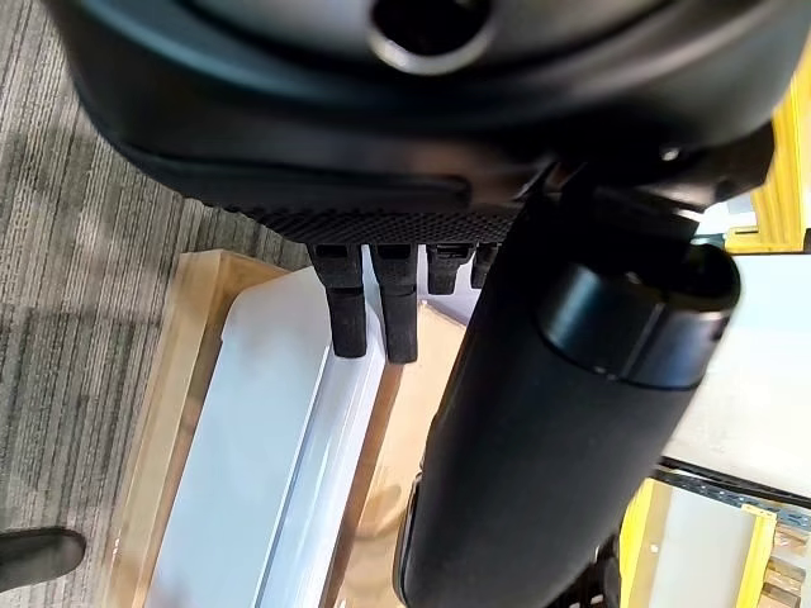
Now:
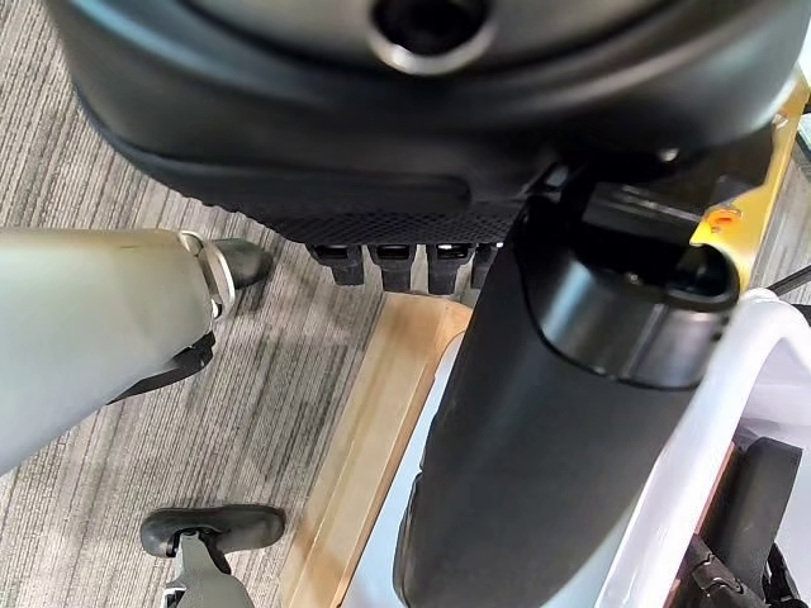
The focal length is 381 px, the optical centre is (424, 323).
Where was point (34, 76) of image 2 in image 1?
out of view
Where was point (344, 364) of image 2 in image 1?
[133, 344]
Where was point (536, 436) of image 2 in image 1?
on the gripper
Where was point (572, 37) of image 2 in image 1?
on the gripper
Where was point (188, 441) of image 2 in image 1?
out of view
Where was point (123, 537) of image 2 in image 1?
out of view
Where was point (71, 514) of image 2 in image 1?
out of view
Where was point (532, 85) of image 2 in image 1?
on the gripper
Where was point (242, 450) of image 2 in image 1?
[4, 466]
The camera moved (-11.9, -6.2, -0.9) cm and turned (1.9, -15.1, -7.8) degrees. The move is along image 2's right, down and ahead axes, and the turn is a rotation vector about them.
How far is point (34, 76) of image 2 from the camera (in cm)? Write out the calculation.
Match in image 1: out of view, so can't triangulate
Depth by eye ≈ 42.6 cm
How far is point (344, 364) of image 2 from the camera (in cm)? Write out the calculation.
Match in image 1: (133, 344)
Lens distortion: small
Without the rotation = (133, 344) rotated by (-1.9, 15.1, 7.8) degrees = (267, 325)
Shift in x = 267 - 344 = -77 px
Pixels from centre = 267 - 424 = -157 px
Depth = (focal length × move right - pixels from centre × move ahead) / shift = (381 × (-11.9) - (-157) × (-0.9)) / (-77) = (-4533.9 - 141.3) / (-77) = -4675.2 / (-77) = 60.7 cm
